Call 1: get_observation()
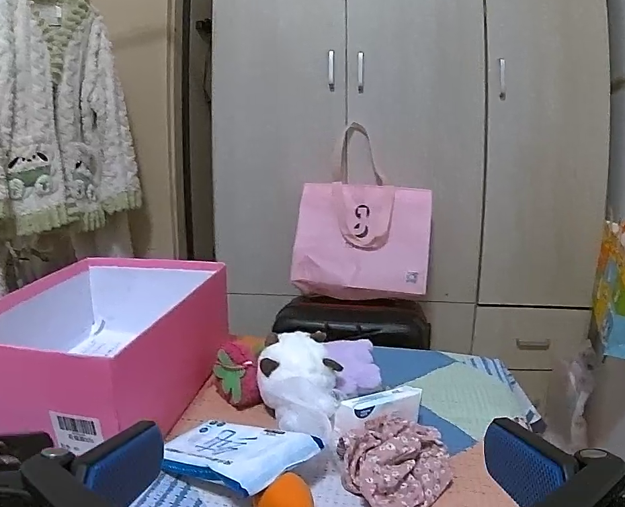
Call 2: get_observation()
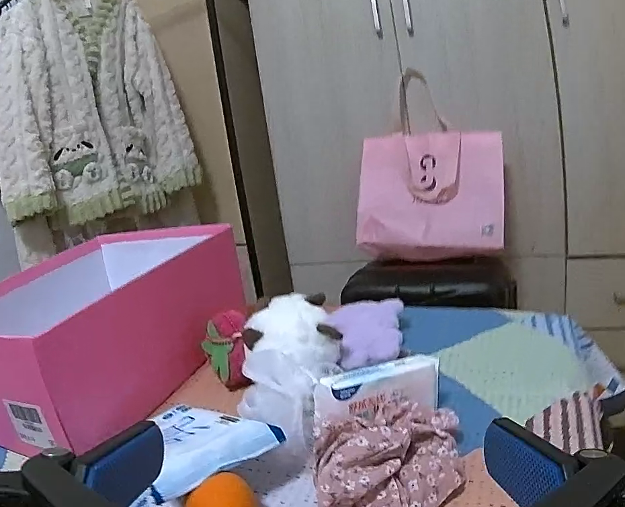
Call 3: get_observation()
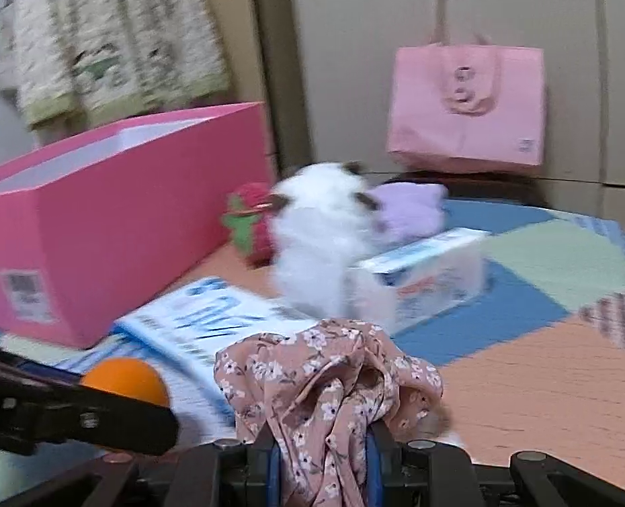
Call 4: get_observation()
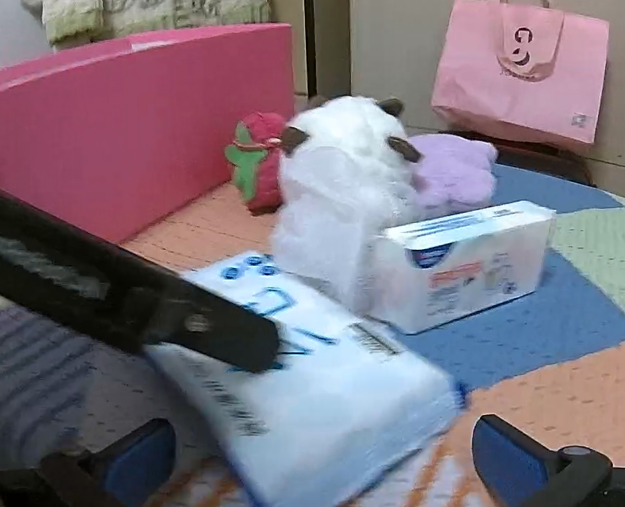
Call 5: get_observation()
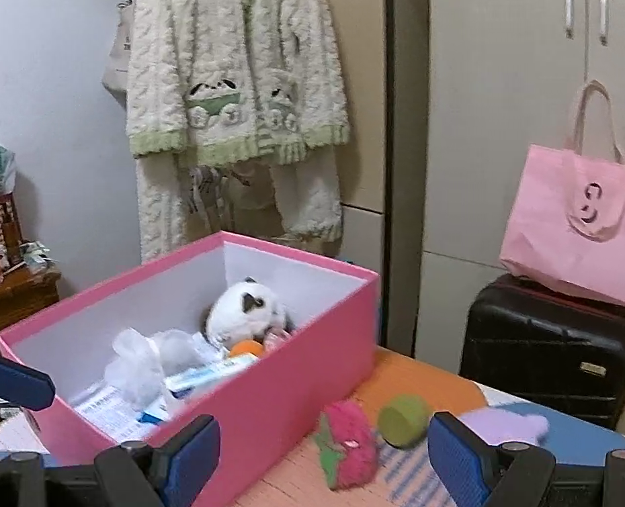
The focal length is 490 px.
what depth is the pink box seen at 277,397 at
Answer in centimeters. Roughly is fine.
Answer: 36
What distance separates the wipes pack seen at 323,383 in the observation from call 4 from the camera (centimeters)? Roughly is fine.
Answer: 15
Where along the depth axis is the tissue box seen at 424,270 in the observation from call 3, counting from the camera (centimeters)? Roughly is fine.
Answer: 27
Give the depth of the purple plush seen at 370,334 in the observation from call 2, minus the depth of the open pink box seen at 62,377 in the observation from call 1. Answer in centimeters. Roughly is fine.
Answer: 7
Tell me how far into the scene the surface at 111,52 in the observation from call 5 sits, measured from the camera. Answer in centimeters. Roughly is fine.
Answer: 147
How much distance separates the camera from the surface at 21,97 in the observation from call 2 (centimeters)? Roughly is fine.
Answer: 98
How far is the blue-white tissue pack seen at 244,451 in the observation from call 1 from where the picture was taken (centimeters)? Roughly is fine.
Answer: 34
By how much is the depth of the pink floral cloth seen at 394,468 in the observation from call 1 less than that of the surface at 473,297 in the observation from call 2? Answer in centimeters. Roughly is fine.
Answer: 63
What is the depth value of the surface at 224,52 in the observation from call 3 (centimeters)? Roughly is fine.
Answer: 136
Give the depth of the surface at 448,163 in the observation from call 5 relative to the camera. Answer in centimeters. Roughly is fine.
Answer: 112
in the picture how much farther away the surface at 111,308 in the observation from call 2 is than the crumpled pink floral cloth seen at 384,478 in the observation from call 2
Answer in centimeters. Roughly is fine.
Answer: 12
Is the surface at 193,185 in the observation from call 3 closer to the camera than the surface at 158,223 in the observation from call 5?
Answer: yes
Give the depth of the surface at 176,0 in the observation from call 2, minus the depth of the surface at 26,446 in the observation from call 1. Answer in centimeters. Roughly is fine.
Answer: 114
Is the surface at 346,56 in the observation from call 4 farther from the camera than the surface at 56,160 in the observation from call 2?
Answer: yes
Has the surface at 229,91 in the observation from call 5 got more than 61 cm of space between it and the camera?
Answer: yes
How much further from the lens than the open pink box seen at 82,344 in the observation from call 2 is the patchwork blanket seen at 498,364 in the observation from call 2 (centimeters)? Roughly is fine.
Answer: 7
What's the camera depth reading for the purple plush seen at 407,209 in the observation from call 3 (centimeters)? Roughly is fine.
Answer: 37
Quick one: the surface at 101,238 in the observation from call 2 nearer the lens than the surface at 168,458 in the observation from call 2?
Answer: no
